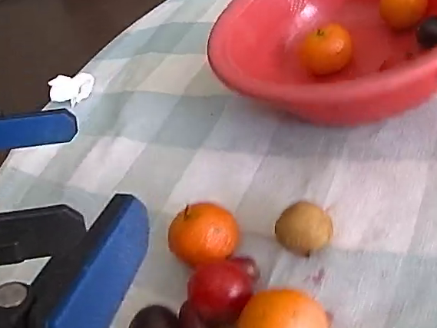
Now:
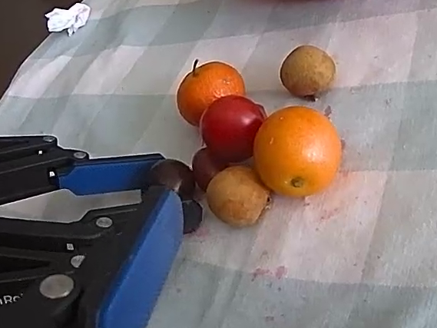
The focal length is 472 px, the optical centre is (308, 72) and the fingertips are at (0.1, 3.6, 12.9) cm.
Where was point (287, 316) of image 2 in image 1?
out of view
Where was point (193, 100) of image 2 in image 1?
[183, 247]
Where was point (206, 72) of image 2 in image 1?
[199, 217]
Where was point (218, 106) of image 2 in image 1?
[207, 269]
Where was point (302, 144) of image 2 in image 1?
out of view
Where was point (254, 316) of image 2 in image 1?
out of view
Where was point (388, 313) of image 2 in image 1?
out of view
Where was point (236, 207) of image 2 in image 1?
out of view
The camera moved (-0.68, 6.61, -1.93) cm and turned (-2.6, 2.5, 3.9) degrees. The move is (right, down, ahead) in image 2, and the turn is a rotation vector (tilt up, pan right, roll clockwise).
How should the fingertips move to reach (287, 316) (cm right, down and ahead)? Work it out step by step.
In image 1: out of view, so can't triangulate
Estimated depth ~ 16.0 cm
Right of the camera ~ -0.8 cm
Down from the camera ~ 9.1 cm
From the fingertips = (right, down, depth) - fingertips = (-0.8, 9.1, 16.0) - (0.1, 3.6, 12.9) = (-0.9, 5.5, 3.1) cm
Would the fingertips close on that exact spot? no
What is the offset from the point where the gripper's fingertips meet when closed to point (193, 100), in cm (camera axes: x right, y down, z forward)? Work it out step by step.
In image 1: (183, 247)
Lens distortion: too large to triangulate
Estimated depth ~ 23.9 cm
Right of the camera ~ -6.0 cm
Down from the camera ~ 1.4 cm
From the fingertips = (right, down, depth) - fingertips = (-6.0, 1.4, 23.9) - (0.1, 3.6, 12.9) = (-6.1, -2.2, 11.0) cm
Would the fingertips close on that exact spot? no
